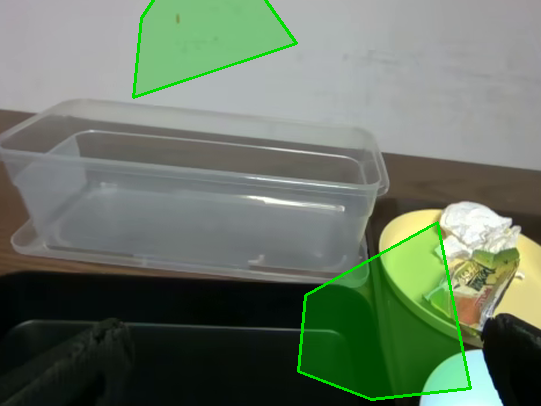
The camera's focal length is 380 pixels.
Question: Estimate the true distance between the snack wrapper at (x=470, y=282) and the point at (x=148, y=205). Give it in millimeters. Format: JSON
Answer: {"answer_mm": 294}

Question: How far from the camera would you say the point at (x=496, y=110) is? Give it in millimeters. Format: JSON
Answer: {"answer_mm": 555}

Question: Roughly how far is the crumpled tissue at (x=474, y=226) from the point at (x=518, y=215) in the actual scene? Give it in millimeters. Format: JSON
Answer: {"answer_mm": 131}

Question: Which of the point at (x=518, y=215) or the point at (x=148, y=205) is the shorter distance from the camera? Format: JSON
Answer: {"answer": "point at (x=148, y=205)"}

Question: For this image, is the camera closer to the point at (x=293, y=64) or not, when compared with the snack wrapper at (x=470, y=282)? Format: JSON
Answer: {"answer": false}

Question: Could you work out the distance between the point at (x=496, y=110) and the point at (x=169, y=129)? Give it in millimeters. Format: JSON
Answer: {"answer_mm": 485}

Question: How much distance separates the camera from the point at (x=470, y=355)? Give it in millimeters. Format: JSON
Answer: {"answer_mm": 225}

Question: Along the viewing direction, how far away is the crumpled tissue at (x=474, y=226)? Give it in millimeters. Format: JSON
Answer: {"answer_mm": 374}

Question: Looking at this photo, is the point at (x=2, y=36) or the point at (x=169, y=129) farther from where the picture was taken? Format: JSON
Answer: {"answer": "point at (x=2, y=36)"}

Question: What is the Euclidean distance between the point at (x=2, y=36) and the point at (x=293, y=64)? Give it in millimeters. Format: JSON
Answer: {"answer_mm": 435}

